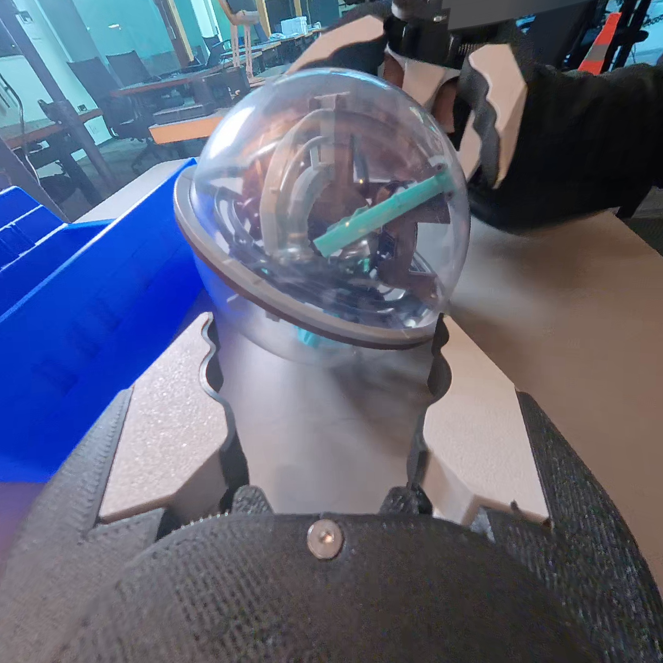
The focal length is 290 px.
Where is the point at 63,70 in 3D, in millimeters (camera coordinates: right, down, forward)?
(-3852, -3740, 4255)

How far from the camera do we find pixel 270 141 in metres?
0.119

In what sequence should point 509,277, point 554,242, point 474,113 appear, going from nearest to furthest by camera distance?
point 474,113, point 509,277, point 554,242

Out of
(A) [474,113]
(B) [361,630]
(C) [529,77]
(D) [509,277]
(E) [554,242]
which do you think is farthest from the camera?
(E) [554,242]

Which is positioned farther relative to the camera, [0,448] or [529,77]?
[529,77]

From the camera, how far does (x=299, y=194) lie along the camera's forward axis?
4.52 inches

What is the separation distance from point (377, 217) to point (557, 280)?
0.212 metres

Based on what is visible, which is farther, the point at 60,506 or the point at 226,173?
the point at 226,173

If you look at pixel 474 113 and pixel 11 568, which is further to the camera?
pixel 474 113

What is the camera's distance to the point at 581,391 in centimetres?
17.6

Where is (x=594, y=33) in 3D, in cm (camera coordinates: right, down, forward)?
(183.7, -207.6, 212.7)

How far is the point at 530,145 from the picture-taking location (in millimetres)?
279

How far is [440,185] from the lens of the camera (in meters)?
0.123

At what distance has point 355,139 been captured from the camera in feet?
0.398

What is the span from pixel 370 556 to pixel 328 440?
0.134 meters

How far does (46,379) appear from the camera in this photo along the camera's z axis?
0.499 feet

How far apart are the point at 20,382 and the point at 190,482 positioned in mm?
144

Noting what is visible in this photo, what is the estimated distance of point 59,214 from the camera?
38.0 cm

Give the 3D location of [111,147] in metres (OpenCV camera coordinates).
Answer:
(-3.155, -2.631, 4.231)

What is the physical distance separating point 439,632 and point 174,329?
27.7cm

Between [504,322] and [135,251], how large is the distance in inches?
10.94

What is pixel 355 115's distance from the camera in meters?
0.123

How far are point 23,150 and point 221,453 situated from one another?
8.249 ft
